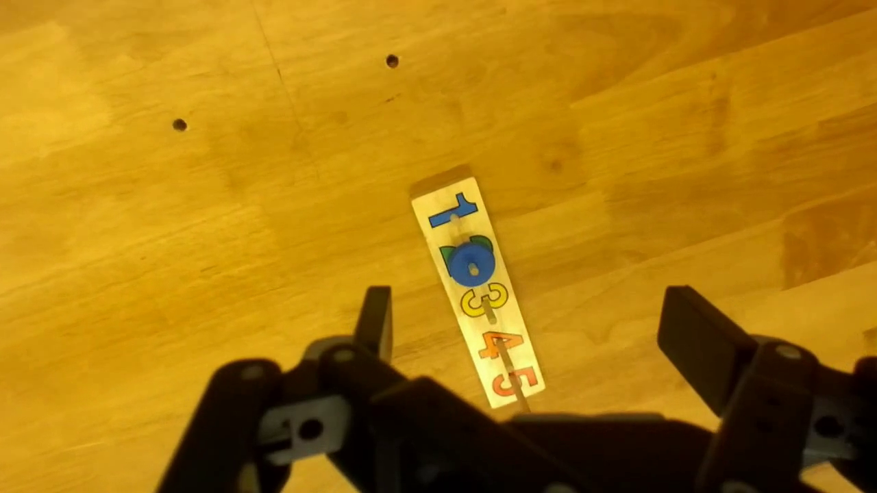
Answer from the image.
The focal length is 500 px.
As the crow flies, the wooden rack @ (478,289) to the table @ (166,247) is 25.2 cm.
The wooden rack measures 5.4 cm across.
